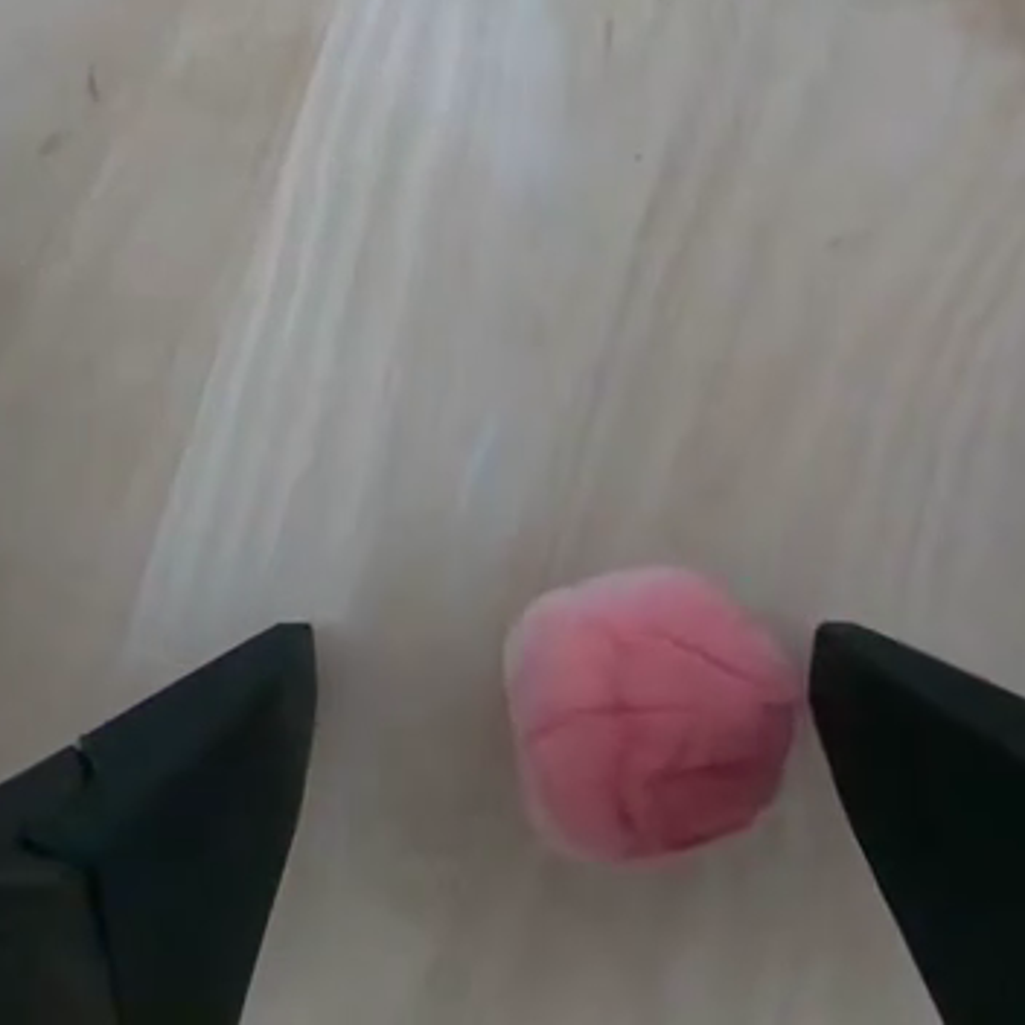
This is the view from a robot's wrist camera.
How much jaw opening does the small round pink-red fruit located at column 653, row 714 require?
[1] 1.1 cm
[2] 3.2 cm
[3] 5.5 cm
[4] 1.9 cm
[2] 3.2 cm

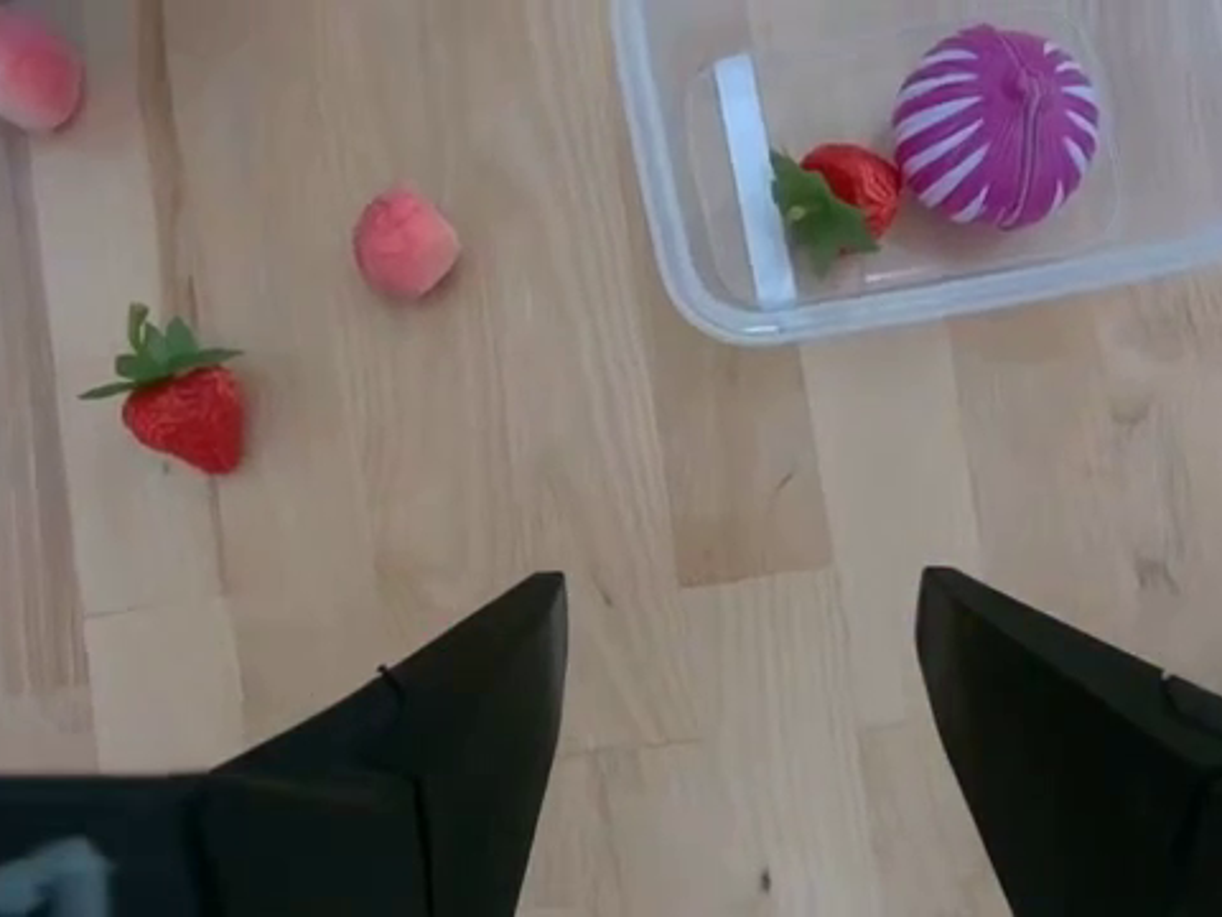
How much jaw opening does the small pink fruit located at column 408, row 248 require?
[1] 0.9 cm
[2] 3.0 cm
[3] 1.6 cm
[2] 3.0 cm

